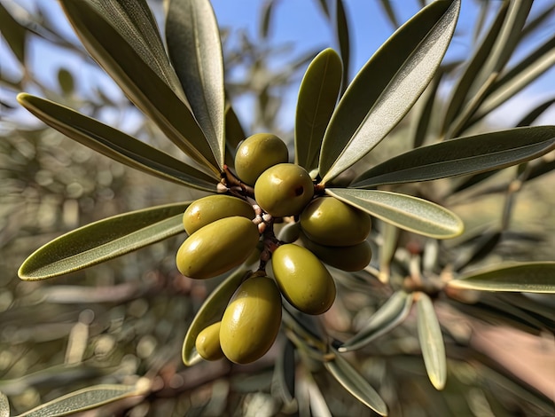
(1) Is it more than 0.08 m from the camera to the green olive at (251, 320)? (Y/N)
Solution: Y
